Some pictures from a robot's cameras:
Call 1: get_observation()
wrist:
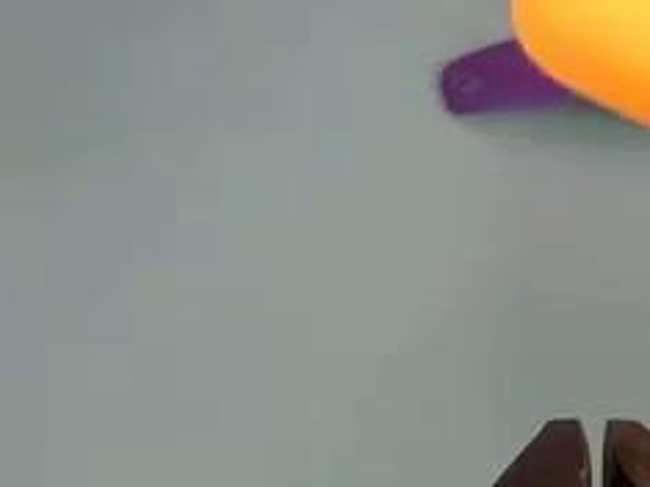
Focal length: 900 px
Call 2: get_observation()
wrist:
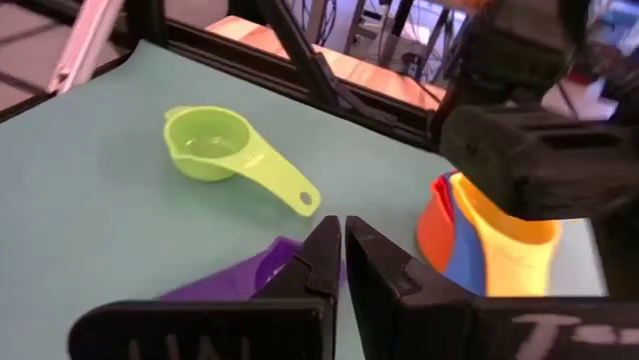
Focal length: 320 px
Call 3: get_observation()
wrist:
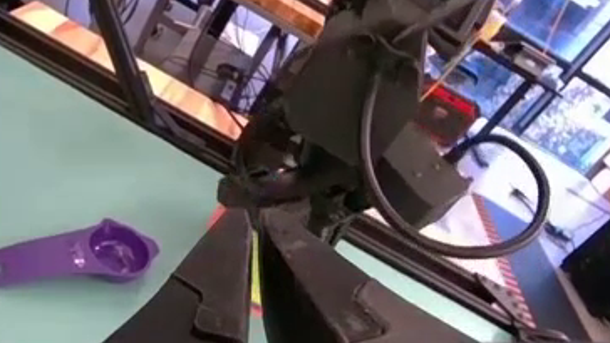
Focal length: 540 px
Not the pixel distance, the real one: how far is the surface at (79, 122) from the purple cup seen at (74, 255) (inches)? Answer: 7.6
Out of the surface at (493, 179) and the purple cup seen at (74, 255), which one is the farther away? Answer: surface at (493, 179)
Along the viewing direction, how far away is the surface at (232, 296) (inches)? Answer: 2.8
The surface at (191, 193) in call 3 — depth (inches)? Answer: 21.5
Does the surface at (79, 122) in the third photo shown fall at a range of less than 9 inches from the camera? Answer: No
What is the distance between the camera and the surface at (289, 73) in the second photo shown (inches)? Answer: 14.8
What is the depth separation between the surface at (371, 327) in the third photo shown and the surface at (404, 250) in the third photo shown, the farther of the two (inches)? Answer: 24.7
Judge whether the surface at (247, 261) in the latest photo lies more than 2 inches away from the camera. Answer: Yes
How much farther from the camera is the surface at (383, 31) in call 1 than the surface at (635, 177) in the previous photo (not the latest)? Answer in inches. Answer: 12.0
